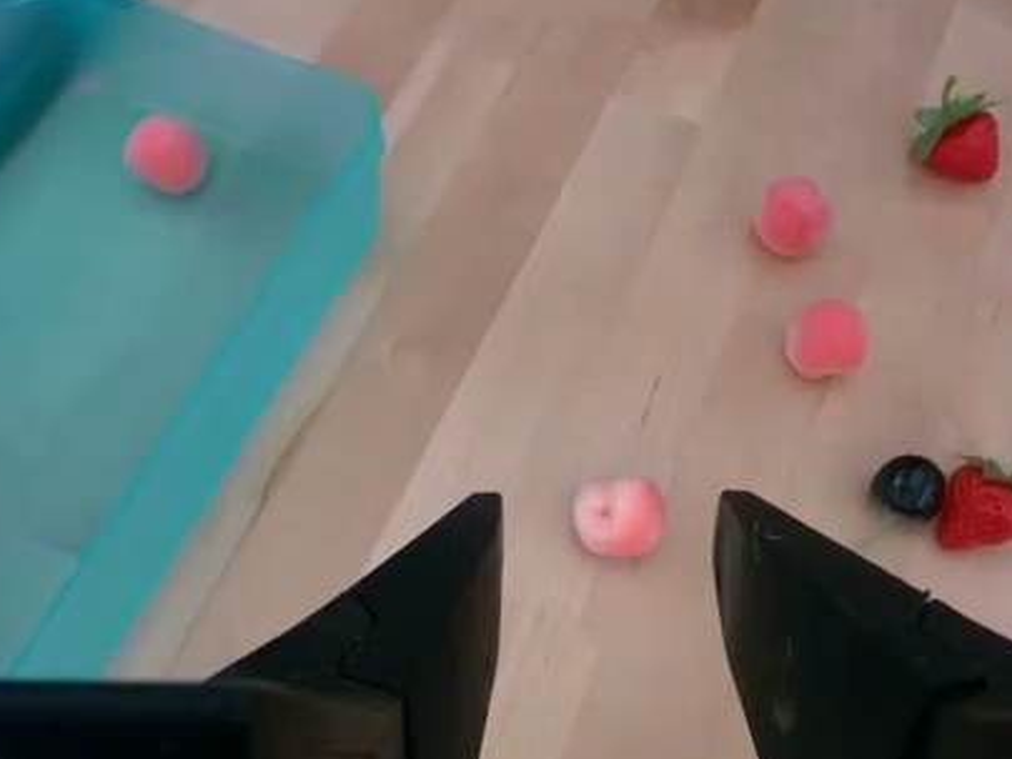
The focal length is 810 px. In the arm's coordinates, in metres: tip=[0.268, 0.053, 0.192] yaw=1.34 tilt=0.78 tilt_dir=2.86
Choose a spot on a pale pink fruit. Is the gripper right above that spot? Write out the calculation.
Pale pink fruit: pixel (617, 509)
Going straight down, the gripper lands at: (533, 680)
Offset right in the picture ≈ 0.030 m
Offset up in the picture ≈ 0.056 m
Picture right, in the arm's axes = (cos(yaw), sin(yaw)) = (cos(1.34), sin(1.34)) = (0.229, 0.973)
Picture up, in the arm's axes = (-sin(yaw), cos(yaw)) = (-0.973, 0.229)
Move = offset right * picture right + offset up * picture up = 0.030 * (0.229, 0.973) + 0.056 * (-0.973, 0.229) = (-0.048, 0.042) m
Goal = tip + move = (0.268, 0.053) + (-0.048, 0.042) = (0.220, 0.095) m
Length of the move = sqrt((-0.048)^2 + 0.042^2) = 0.064 m
Lined up (within 0.02 m)? 0.064 >= 0.02, so no
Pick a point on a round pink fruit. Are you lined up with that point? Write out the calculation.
Round pink fruit: pixel (166, 156)
Going straight down, the gripper lands at: (533, 680)
Offset right in the picture ≈ -0.159 m
Offset up in the picture ≈ 0.211 m
Picture right, in the arm's axes = (cos(yaw), sin(yaw)) = (cos(1.34), sin(1.34)) = (0.229, 0.973)
Picture up, in the arm's axes = (-sin(yaw), cos(yaw)) = (-0.973, 0.229)
Move = offset right * picture right + offset up * picture up = -0.159 * (0.229, 0.973) + 0.211 * (-0.973, 0.229) = (-0.242, -0.106) m
Goal = tip + move = (0.268, 0.053) + (-0.242, -0.106) = (0.026, -0.053) m
Length of the move = sqrt((-0.242)^2 + (-0.106)^2) = 0.264 m
Lined up (within 0.02 m)? 0.264 >= 0.02, so no
